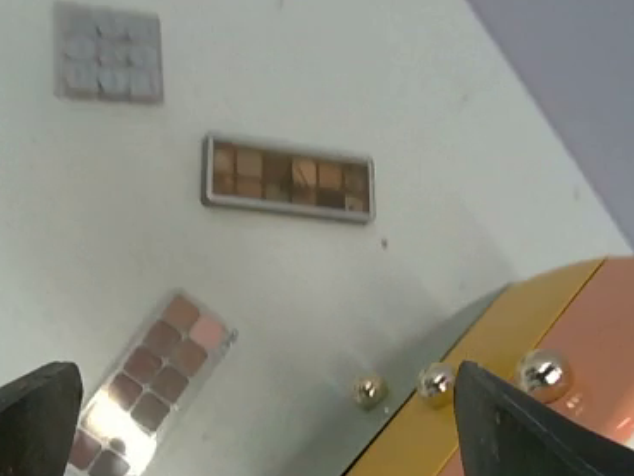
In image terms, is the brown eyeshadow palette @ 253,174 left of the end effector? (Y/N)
Y
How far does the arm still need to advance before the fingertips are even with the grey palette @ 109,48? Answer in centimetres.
33.6 cm
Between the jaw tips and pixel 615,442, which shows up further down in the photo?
pixel 615,442
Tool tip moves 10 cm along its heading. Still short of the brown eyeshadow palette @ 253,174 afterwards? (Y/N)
Y
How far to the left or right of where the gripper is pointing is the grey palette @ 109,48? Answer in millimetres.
left by 121 mm
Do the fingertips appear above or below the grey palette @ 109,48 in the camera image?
below
